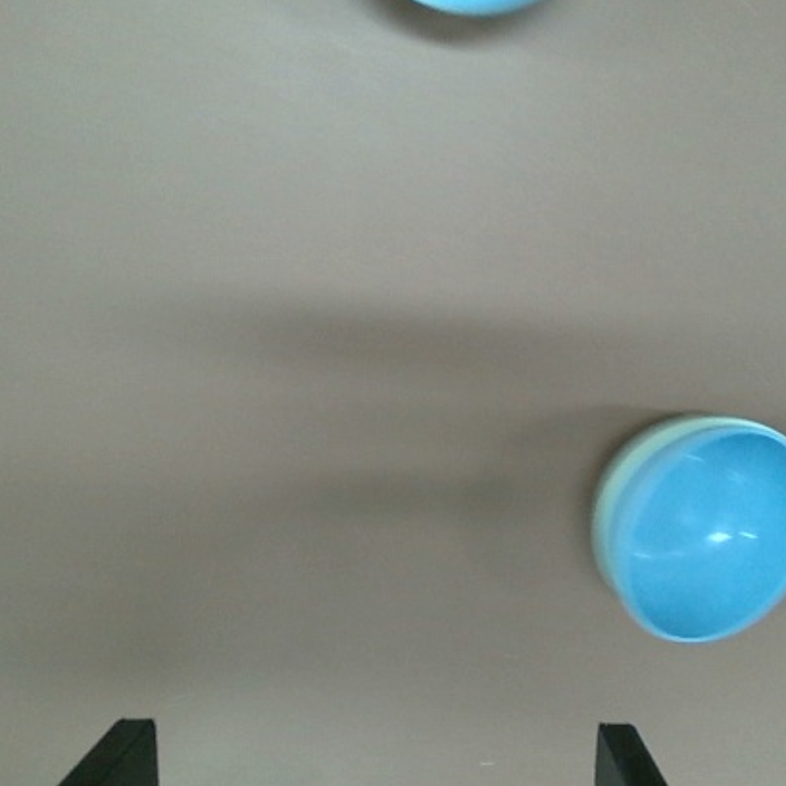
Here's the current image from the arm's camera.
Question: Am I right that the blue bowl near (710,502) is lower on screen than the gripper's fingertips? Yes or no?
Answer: No.

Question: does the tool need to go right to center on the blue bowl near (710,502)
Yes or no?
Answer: Yes.

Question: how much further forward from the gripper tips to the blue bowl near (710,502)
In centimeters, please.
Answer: About 32.7 cm, forward only.

